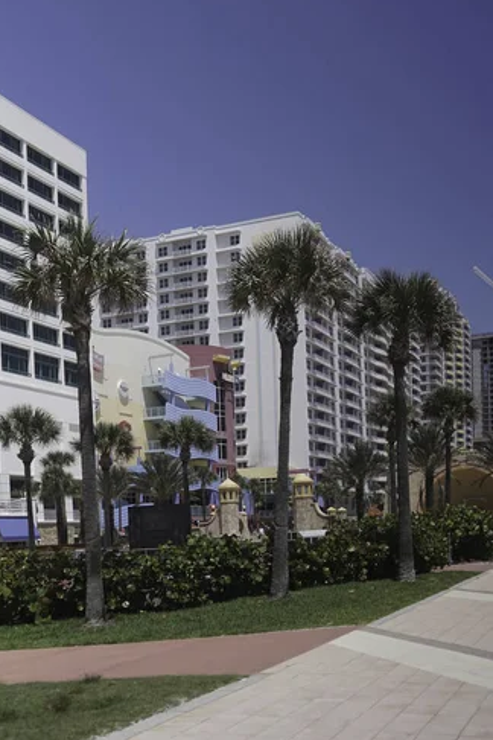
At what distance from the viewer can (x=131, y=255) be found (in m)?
18.2

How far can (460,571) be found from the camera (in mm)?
26081

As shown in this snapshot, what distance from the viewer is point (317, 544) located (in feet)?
75.8

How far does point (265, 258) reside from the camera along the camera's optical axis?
2088 centimetres

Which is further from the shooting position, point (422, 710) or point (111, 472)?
point (111, 472)

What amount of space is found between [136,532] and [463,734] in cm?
1976

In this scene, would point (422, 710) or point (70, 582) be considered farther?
point (70, 582)

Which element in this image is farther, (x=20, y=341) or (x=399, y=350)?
(x=20, y=341)

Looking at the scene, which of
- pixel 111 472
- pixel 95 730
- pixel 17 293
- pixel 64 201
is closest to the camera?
pixel 95 730

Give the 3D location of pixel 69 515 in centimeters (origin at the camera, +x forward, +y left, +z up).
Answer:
(7135, 1385, -1134)

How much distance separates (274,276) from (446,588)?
27.1 feet

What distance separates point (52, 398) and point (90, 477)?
56.3 meters

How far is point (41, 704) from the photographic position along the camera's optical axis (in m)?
9.59

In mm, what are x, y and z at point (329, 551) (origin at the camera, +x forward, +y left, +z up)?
(22780, -2058, -4509)

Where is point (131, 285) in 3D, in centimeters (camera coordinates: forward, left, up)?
(1796, 228, 167)

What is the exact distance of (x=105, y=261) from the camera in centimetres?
1780

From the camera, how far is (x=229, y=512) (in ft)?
209

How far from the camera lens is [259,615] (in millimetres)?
16993

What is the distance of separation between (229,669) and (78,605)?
722 cm

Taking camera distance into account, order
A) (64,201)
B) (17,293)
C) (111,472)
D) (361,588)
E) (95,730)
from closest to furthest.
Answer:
(95,730) < (17,293) < (361,588) < (111,472) < (64,201)

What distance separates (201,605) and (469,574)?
30.3 feet

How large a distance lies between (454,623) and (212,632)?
3977 mm

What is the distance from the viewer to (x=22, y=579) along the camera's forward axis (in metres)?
17.9
